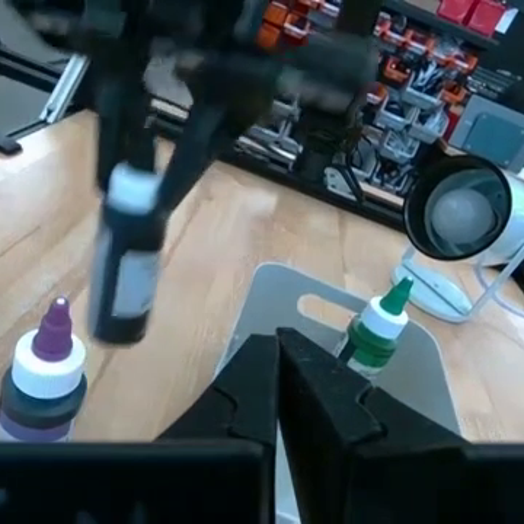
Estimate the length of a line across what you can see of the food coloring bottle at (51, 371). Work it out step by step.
True size ≈ 2.9 cm
Edge pixels: (10, 367), (84, 375)
Size in pixels = sqrt((84 - 10)^2 + (375 - 367)^2) = 74 px
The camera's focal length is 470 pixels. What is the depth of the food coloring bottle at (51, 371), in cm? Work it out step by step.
Depth = focal length * true size / size in pixels = 470 * 2.9 / 74 = 18.4 cm
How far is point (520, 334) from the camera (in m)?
0.576
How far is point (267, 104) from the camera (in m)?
0.213
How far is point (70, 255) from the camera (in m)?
0.405
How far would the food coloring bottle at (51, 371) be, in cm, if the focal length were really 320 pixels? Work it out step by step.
Depth = focal length * true size / size in pixels = 320 * 2.9 / 74 = 12.5 cm
